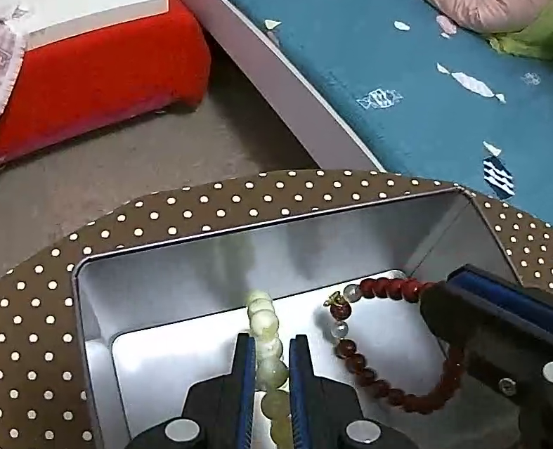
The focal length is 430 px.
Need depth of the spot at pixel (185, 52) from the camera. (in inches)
41.3 inches.

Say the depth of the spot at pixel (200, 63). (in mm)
1107 millimetres.

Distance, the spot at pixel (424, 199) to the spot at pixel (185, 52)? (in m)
Looks like 1.039 metres.

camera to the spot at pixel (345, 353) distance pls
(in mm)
Roughly 176 millimetres.

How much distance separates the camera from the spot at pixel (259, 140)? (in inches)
The camera is 48.8 inches from the spot at pixel (259, 140).

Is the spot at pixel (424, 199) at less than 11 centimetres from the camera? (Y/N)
N

